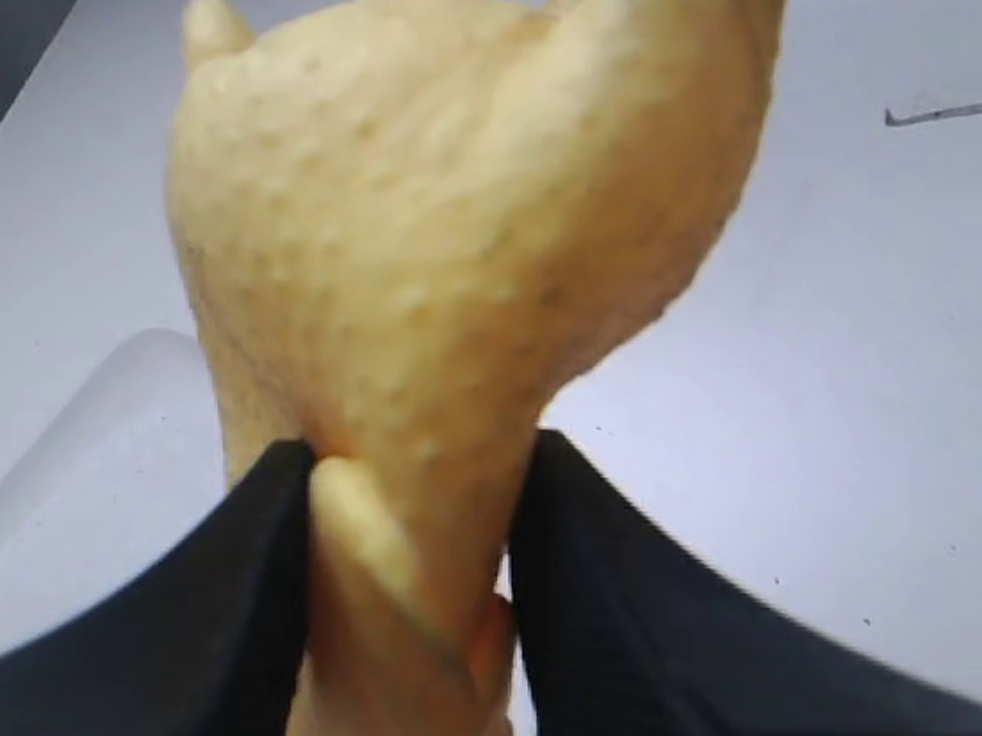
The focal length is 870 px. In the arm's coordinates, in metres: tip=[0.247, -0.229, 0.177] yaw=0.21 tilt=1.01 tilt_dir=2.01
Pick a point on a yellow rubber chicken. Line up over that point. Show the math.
Yellow rubber chicken: pixel (448, 269)
Spot straight below the gripper: (420, 534)
Gap right in the picture ≈ 0.019 m
Gap up in the picture ≈ 0.006 m
Picture right, in the arm's axes = (cos(yaw), sin(yaw)) = (cos(0.21), sin(0.21)) = (0.978, 0.208)
Picture up, in the arm's axes = (-sin(yaw), cos(yaw)) = (-0.208, 0.978)
Move = gap right · picture right + gap up · picture up = 0.019 · (0.978, 0.208) + 0.006 · (-0.208, 0.978) = (0.017, 0.010) m
Target = tip + move = (0.247, -0.229) + (0.017, 0.010) = (0.264, -0.219) m
Distance to move = √(0.017² + 0.010²) = 0.01972 m
Already lined up (within 0.02 m)? 0.01972 < 0.02, so yes
